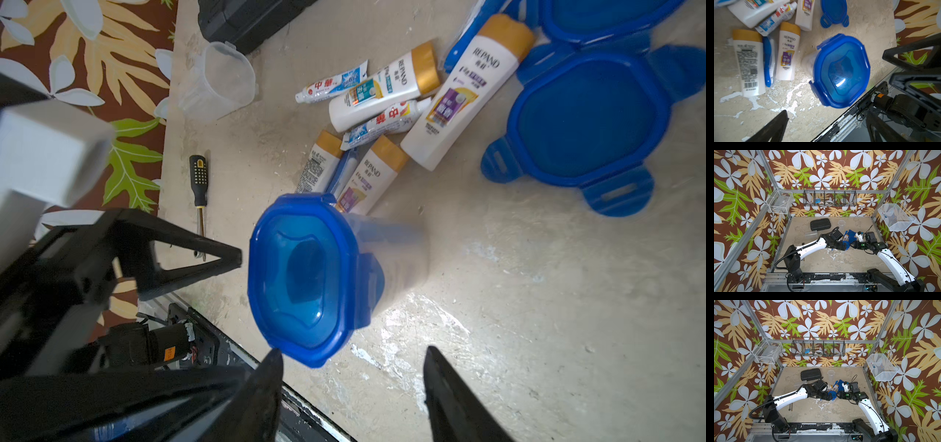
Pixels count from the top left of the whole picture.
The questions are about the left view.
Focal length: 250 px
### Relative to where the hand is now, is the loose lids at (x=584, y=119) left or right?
Right.

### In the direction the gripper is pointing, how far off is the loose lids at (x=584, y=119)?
About 12.5 cm.

